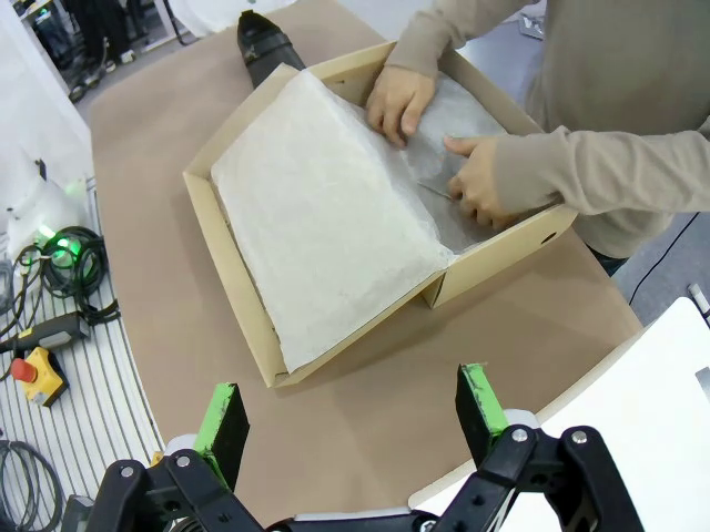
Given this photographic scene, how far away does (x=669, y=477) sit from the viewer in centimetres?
24.4

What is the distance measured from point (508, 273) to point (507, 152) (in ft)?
0.521

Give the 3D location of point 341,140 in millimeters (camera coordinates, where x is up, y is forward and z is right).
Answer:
(147, 425, -16)

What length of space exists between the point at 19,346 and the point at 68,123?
2.586 feet

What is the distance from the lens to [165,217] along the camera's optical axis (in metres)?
0.539

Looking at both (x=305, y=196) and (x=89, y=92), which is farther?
(x=89, y=92)

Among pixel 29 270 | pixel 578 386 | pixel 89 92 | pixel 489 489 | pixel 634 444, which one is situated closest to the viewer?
pixel 489 489

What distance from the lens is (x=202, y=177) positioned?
54.6 cm

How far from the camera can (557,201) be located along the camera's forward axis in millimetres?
380

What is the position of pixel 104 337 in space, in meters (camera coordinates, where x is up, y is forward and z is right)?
(-0.113, 0.613, -0.448)

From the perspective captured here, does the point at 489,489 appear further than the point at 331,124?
No

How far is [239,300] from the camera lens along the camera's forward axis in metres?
0.441

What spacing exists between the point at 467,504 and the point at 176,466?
72 mm

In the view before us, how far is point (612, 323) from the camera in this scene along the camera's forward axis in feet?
1.426

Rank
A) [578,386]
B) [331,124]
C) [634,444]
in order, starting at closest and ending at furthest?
[634,444] → [578,386] → [331,124]

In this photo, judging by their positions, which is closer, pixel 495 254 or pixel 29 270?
pixel 495 254

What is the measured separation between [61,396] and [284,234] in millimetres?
533

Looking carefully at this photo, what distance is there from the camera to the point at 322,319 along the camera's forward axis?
16.61 inches

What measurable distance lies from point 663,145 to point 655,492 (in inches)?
12.95

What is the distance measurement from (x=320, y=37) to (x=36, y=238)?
0.694 meters

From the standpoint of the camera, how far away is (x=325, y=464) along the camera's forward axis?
393 millimetres

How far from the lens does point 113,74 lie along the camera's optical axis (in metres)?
2.203

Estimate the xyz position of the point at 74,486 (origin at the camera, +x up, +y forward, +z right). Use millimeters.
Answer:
(-361, 492, -478)
